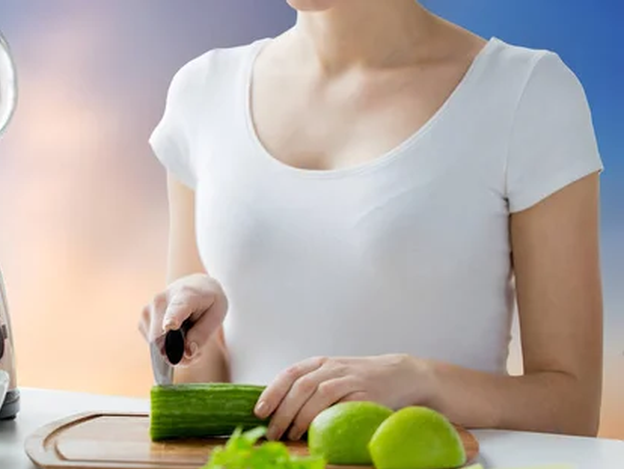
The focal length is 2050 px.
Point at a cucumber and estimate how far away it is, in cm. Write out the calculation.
Pixel: (201, 409)
Edges: (149, 415), (255, 404)
Size in the image = sqrt((255 - 149)^2 + (415 - 404)^2) = 107 px
True size: about 8.4 cm
Depth = focal length * true size / size in the image = 2050 * 8.4 / 107 = 160.9 cm
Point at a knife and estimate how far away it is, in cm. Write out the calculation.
Pixel: (171, 355)
Edges: (157, 383), (186, 320)
Size in the image = sqrt((186 - 157)^2 + (383 - 320)^2) = 69 px
True size: about 5.9 cm
Depth = focal length * true size / size in the image = 2050 * 5.9 / 69 = 175.3 cm
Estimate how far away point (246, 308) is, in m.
2.035
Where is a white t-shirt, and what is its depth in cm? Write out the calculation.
Pixel: (374, 213)
Edges: (199, 246), (600, 168)
Size in the image = sqrt((600 - 199)^2 + (246 - 168)^2) = 409 px
True size: about 39.2 cm
Depth = focal length * true size / size in the image = 2050 * 39.2 / 409 = 196.5 cm
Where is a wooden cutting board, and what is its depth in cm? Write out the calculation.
Pixel: (142, 457)
Edges: (24, 448), (468, 462)
Size in the image = sqrt((468 - 24)^2 + (462 - 448)^2) = 444 px
True size: about 34.2 cm
Depth = focal length * true size / size in the image = 2050 * 34.2 / 444 = 157.9 cm
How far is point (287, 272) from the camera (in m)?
2.002
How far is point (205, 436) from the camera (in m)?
1.643
